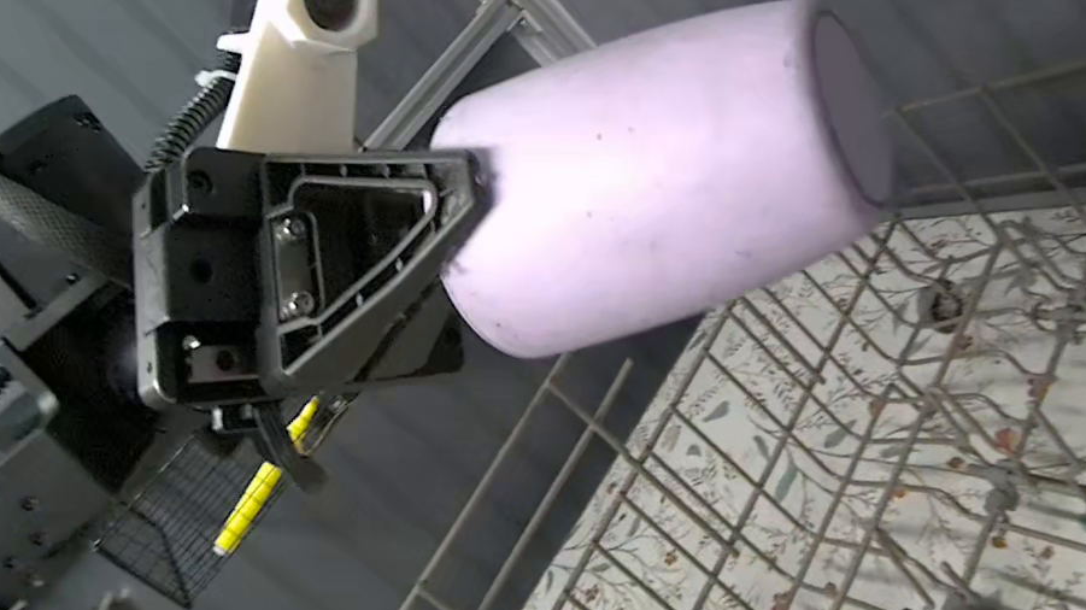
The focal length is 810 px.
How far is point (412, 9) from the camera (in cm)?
84.8
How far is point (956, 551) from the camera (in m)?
0.469
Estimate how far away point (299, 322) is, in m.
0.222
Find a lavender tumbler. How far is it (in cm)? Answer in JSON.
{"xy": [690, 159], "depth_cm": 18.1}
